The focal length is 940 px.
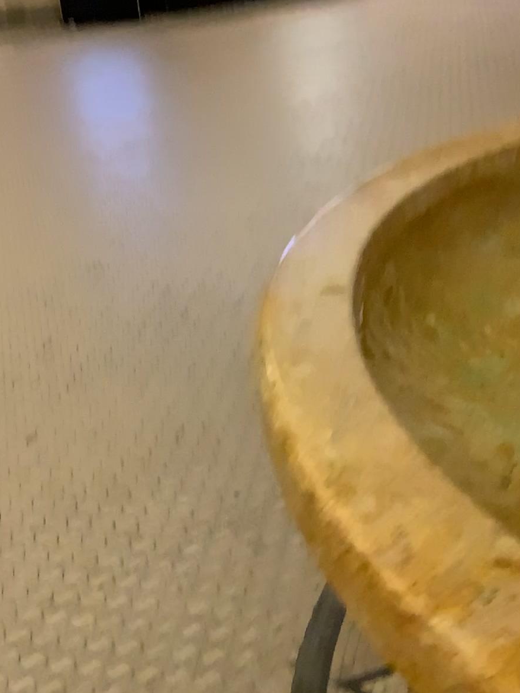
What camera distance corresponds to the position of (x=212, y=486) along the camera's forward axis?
2.24 meters

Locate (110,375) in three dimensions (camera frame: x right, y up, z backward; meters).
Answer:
(-0.43, -0.08, -2.70)

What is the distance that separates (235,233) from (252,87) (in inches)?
65.5

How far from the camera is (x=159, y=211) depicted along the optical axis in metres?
3.77

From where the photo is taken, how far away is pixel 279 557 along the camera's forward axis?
2.03 m

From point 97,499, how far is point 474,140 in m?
1.17

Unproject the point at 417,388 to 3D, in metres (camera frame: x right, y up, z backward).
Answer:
(0.21, -0.06, -1.29)

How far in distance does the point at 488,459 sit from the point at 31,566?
1.17m

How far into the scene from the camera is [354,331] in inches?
53.8

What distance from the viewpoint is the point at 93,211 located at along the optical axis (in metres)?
3.82

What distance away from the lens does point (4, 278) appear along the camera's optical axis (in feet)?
11.1

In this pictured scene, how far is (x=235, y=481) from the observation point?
2.25 meters

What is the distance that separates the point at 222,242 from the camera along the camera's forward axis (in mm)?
3469

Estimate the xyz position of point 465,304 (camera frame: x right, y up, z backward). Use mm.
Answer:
(322, 66, -1481)

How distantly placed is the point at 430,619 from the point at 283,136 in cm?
375

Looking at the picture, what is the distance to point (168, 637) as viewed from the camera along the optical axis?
1845 mm
